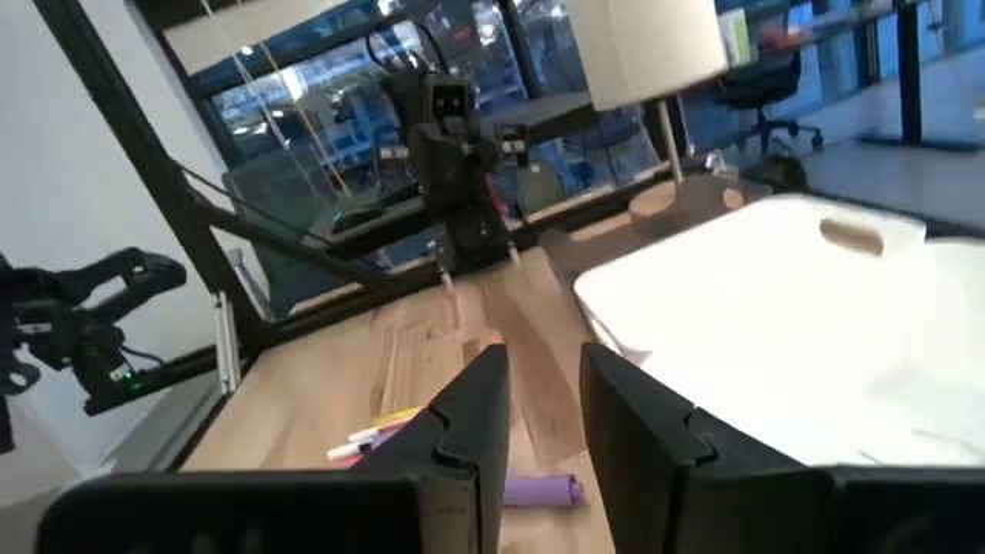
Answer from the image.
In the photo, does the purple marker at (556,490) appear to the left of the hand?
no
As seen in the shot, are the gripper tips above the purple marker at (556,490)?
Yes.
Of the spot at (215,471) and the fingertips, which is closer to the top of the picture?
The fingertips are closer to the top edge than the spot at (215,471).
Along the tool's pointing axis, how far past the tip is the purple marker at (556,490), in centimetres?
14.1cm from the fingertips.
